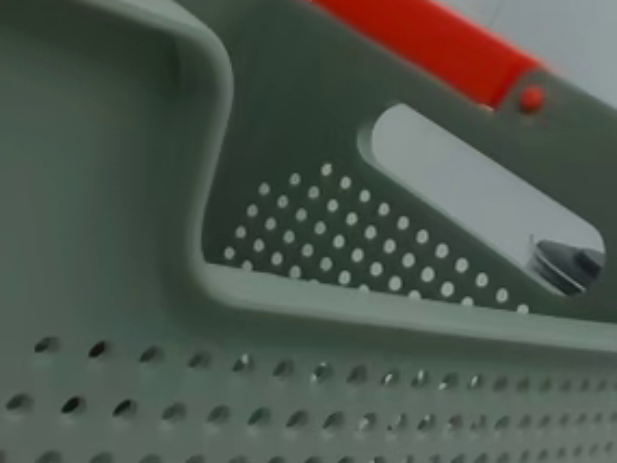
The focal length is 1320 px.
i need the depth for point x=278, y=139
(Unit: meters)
roughly 0.519 meters

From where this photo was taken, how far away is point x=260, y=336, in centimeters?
roughly 21.6 centimeters

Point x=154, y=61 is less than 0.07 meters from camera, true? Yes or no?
no

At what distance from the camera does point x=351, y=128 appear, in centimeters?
roughly 50.4 centimeters

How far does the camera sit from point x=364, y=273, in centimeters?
roughly 49.4 centimeters

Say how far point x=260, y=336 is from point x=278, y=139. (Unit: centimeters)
roughly 30.8 centimeters

